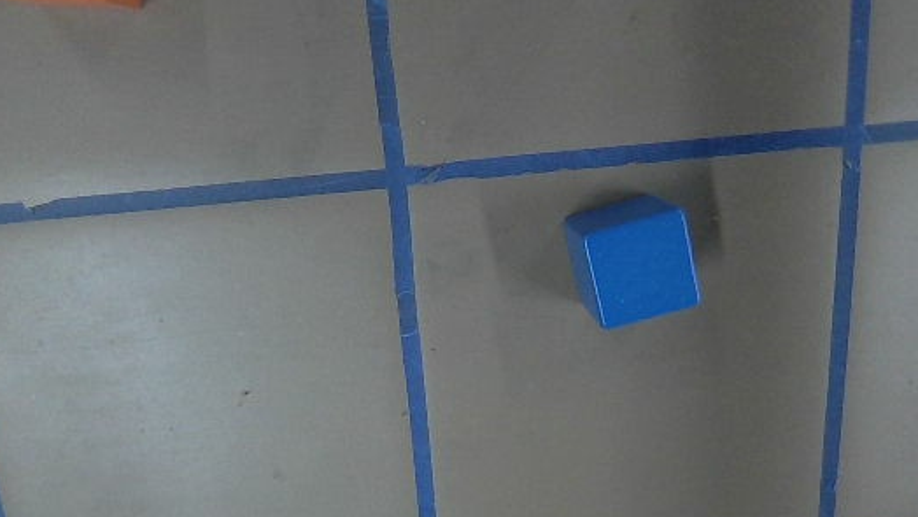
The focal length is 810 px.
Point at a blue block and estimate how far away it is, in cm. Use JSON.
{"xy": [631, 247], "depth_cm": 38.0}
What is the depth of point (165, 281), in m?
0.428
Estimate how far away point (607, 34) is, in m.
0.400
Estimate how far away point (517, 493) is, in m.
0.472
